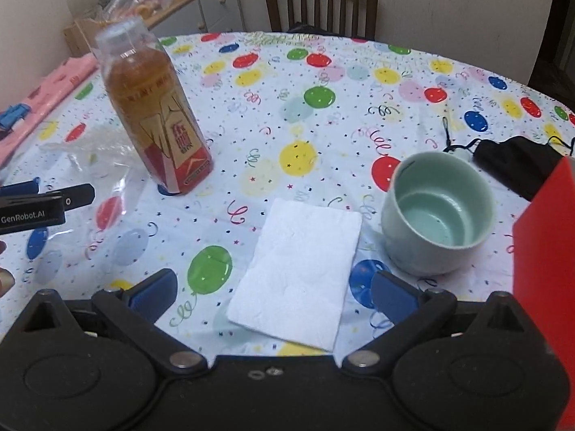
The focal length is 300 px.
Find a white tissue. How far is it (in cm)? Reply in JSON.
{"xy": [290, 294], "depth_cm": 23.2}
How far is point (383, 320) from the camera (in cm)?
21.1
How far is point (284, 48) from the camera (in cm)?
47.3
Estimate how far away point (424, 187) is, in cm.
23.2
